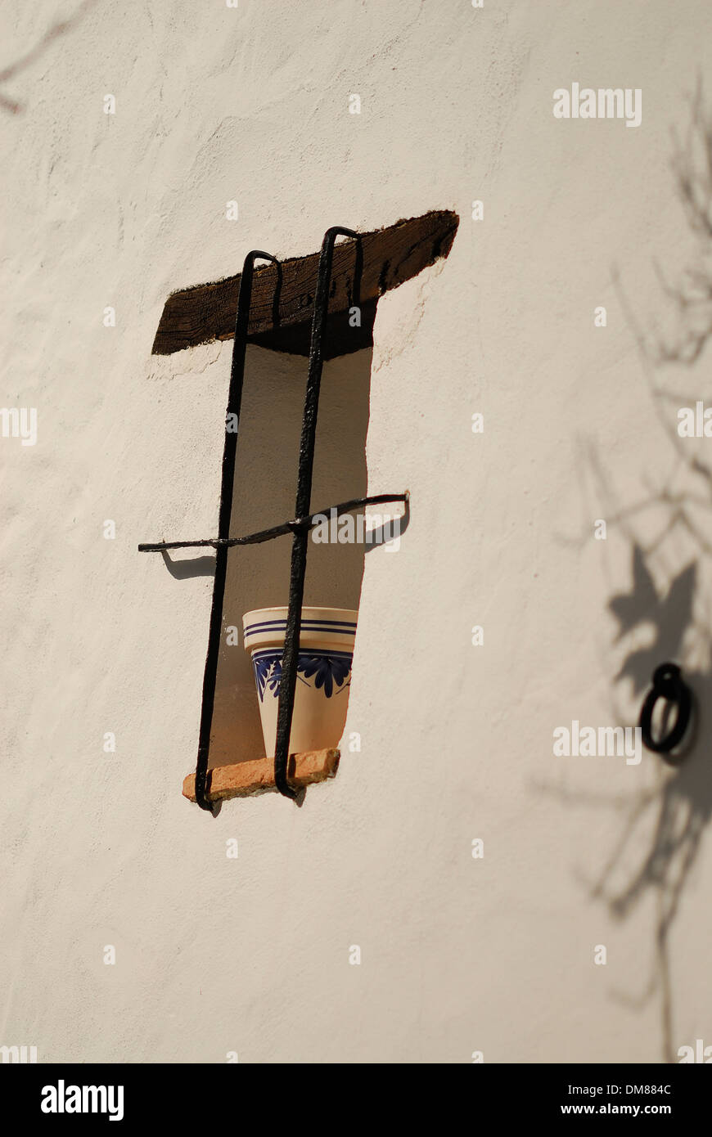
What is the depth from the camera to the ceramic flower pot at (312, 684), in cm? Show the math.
Edges: (303, 607), (303, 753)
True size across the line of sight ≈ 27.0 cm
Size in the image = 753 − 607 = 146 px
Focal length ≈ 1230 px
Distance = focal length × true size / size in the image = 1230 × 27.0 / 146 = 227.5 cm
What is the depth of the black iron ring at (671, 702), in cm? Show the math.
Edges: (680, 667), (651, 753)
True size across the line of sight ≈ 12.3 cm
Size in the image = √((680 − 651)² + (753 − 667)²) = 91 px
Distance = focal length × true size / size in the image = 1230 × 12.3 / 91 = 166.3 cm
